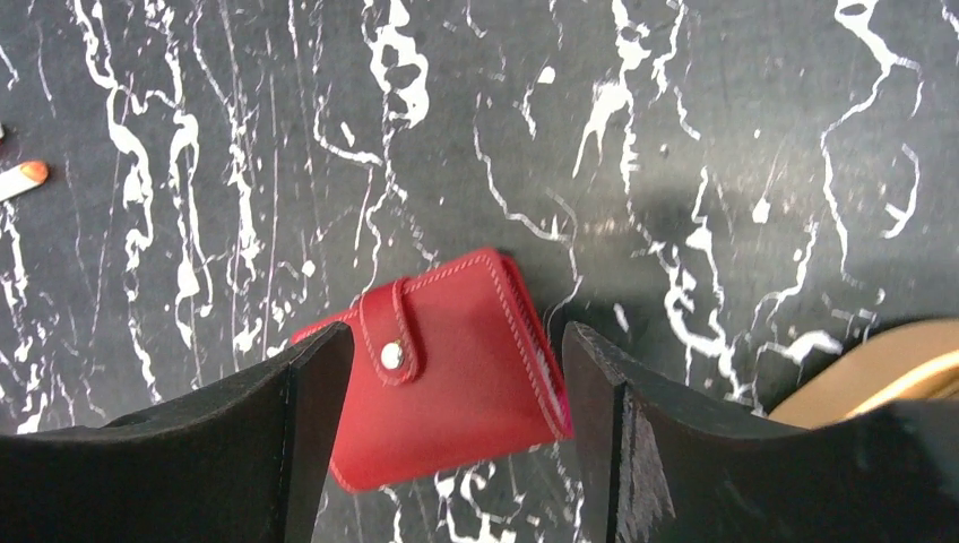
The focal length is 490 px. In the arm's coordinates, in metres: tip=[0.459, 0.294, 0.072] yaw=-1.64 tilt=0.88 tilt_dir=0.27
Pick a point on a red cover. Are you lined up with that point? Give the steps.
Red cover: pixel (467, 404)
Spot straight below the gripper: (490, 320)
Gap right in the picture ≈ -0.009 m
Gap up in the picture ≈ -0.033 m
Picture right, in the arm's axes = (cos(yaw), sin(yaw)) = (cos(-1.64), sin(-1.64)) = (-0.069, -0.998)
Picture up, in the arm's axes = (-sin(yaw), cos(yaw)) = (0.998, -0.069)
Move = gap right × picture right + gap up × picture up = -0.009 × (-0.069, -0.998) + (-0.033) × (0.998, -0.069) = (-0.032, 0.011) m
Target = tip + move = (0.459, 0.294) + (-0.032, 0.011) = (0.427, 0.305) m
Distance to move = √((-0.032)² + 0.011²) = 0.034 m
Lined up (within 0.02 m)? 0.034 ≥ 0.02, so no
